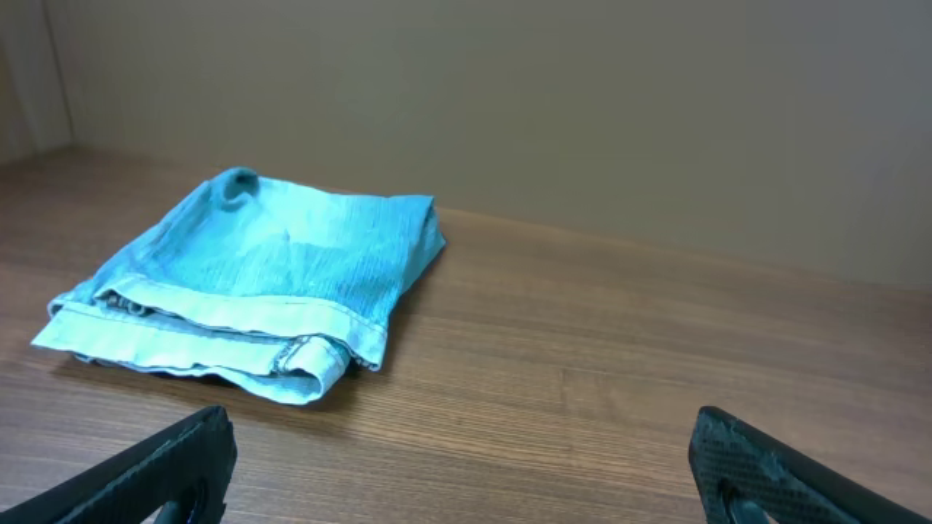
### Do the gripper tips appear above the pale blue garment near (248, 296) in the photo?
no

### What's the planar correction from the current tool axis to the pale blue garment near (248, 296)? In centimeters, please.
left 15.4 cm; down 9.6 cm

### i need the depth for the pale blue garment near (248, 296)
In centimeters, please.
about 33.3 cm

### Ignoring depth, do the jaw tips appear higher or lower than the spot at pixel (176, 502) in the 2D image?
higher

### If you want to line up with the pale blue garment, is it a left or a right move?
left

